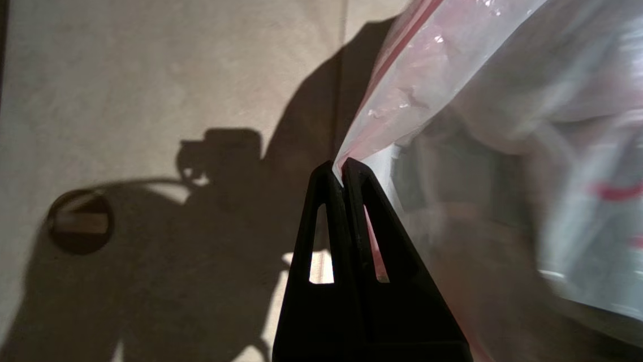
Measured in 3D, the distance from pixel (258,22) to pixel (218,69) is 6 centimetres.
The range from the camera to pixel (20,98) is 34 centimetres.
Seen from the camera, pixel (258,22) lies at a depth of 37 centimetres.
The segment joining pixel (119,347) and pixel (20,98) has a length of 26 centimetres.
Straight-line distance, pixel (72,134) to pixel (81,211): 8 centimetres.
The depth of pixel (72,134) is 35 centimetres.
From where the picture was taken, pixel (119,347) is about 34 centimetres away.
